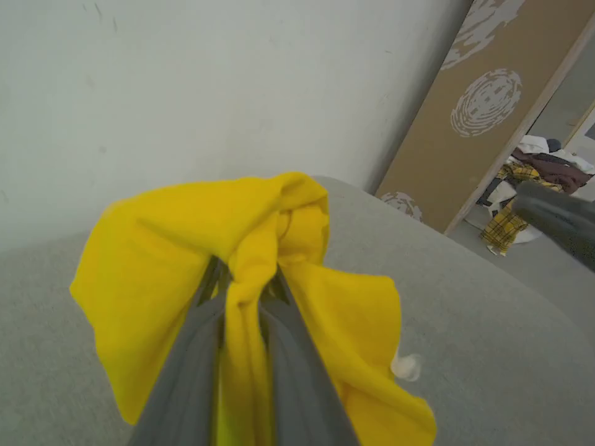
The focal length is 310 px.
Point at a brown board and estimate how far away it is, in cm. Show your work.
Pixel: (484, 105)
Edge pixels: (442, 65), (531, 123)
Span in the image = sqrt((531 - 442)^2 + (123 - 65)^2) = 106 px
Real span ≈ 25.8 cm
Distance from the camera = focal length * real span / span in the image = 310 * 25.8 / 106 = 75.5 cm
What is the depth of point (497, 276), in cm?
43.8
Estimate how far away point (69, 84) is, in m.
0.35
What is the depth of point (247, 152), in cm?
58.4
